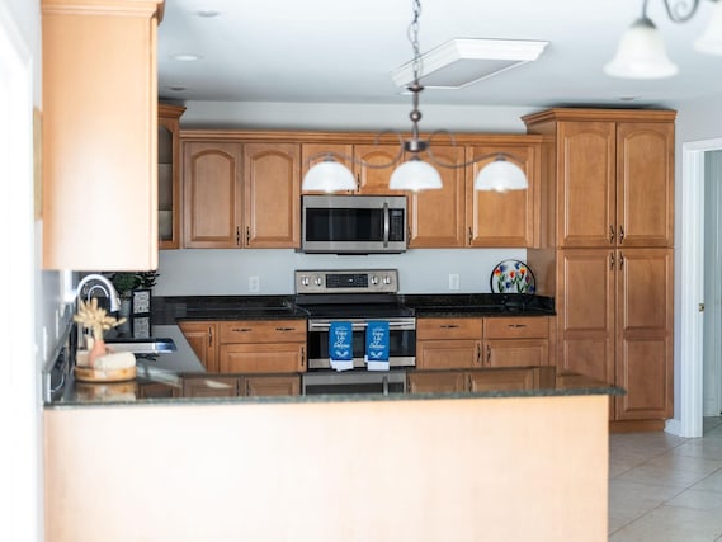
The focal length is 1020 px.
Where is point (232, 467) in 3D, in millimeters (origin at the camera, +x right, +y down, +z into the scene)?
(-432, 664, 3437)

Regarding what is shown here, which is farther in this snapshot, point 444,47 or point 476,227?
point 476,227

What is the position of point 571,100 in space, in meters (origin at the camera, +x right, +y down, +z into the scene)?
(1.42, -1.15, 6.87)

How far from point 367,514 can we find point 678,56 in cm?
297

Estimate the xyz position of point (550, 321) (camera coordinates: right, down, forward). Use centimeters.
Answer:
(128, 34, 685)

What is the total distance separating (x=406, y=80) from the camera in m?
5.52

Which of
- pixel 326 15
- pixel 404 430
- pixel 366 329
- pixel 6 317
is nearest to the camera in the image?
pixel 6 317

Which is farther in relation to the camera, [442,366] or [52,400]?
[442,366]

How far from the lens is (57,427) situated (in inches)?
132

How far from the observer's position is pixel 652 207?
6.99m

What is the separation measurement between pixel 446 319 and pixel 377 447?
325 centimetres

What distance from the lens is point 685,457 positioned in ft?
21.0

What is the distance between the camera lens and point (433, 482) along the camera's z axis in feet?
11.7

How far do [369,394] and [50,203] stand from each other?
131 centimetres

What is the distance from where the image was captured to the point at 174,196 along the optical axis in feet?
21.3

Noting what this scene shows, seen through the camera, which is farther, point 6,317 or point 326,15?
point 326,15

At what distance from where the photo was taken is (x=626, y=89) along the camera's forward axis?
20.8 ft

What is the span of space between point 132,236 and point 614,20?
7.27 ft

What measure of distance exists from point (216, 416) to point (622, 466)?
3525 mm

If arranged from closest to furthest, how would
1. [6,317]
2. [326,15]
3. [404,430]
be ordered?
1. [6,317]
2. [404,430]
3. [326,15]

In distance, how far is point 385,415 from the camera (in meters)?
3.51

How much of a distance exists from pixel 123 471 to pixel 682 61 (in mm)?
3582

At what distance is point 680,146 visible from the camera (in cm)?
694
